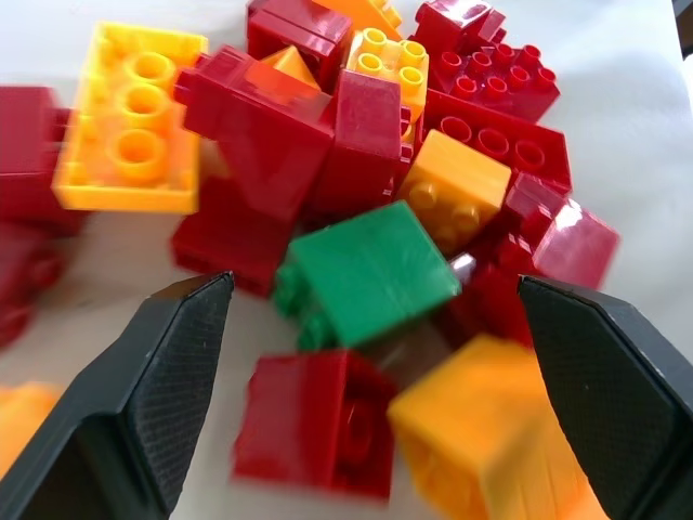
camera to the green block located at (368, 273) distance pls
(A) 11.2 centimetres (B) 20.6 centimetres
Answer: A
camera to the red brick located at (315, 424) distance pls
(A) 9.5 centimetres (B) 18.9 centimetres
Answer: A
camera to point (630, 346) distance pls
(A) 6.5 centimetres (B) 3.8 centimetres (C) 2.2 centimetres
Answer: A
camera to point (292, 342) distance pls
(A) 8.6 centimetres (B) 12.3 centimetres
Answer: B
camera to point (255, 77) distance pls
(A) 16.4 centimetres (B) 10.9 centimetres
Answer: B
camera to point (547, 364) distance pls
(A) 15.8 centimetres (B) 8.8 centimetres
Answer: B
